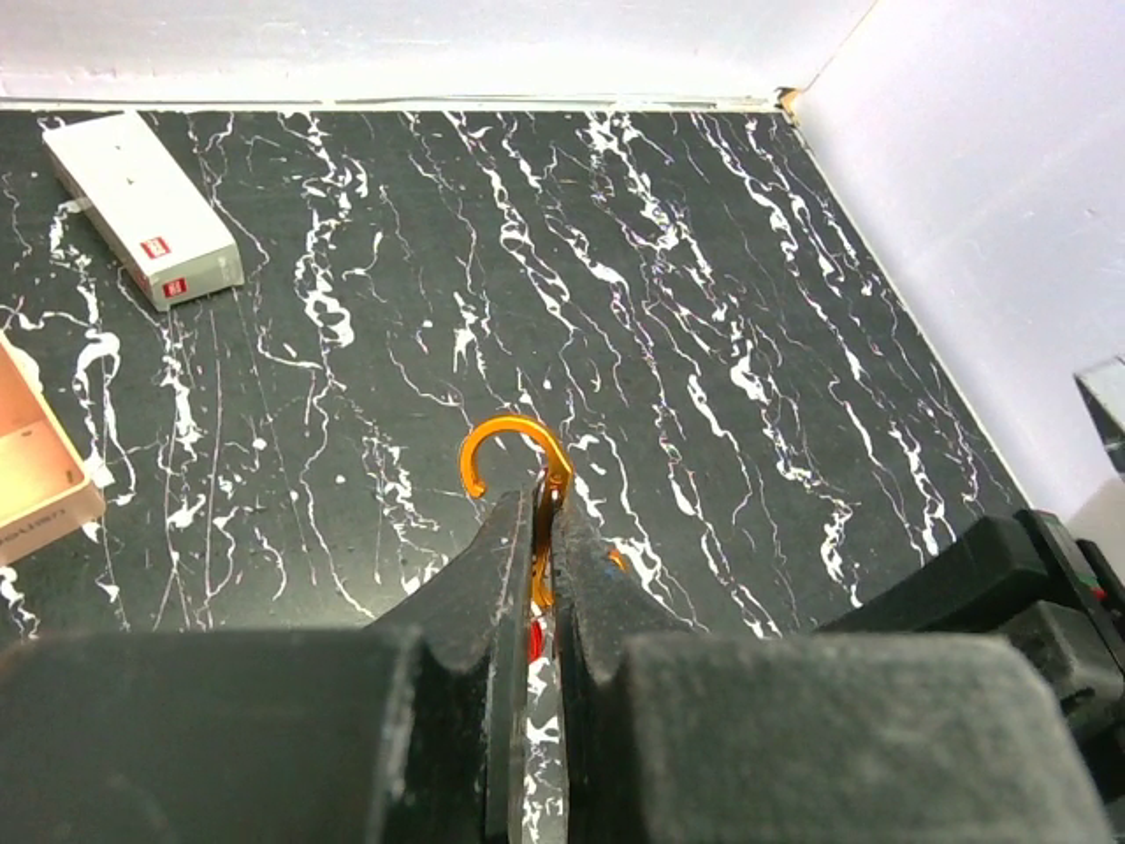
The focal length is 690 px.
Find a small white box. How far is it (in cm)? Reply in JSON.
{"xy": [166, 232], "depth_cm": 38.4}
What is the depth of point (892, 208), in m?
0.72
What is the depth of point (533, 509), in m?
0.14
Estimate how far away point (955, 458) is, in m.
0.60
